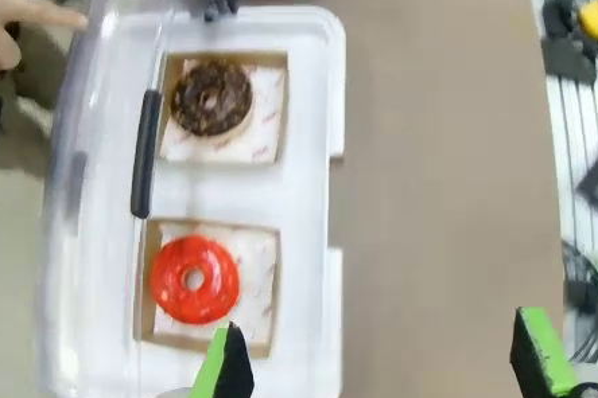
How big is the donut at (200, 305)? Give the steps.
Real span ≈ 8.9 cm
Edges: (194, 235), (194, 324)
Span in the image = 324 - 235 = 89 px
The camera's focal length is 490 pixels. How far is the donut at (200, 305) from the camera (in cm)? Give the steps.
Distance = focal length * real span / span in the image = 490 * 8.9 / 89 = 49.0 cm
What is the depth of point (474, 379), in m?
0.477
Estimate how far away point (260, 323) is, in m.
0.478
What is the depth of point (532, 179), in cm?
52.2
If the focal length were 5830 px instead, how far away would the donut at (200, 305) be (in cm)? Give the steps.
Distance = focal length * real span / span in the image = 5830 * 8.9 / 89 = 583.0 cm
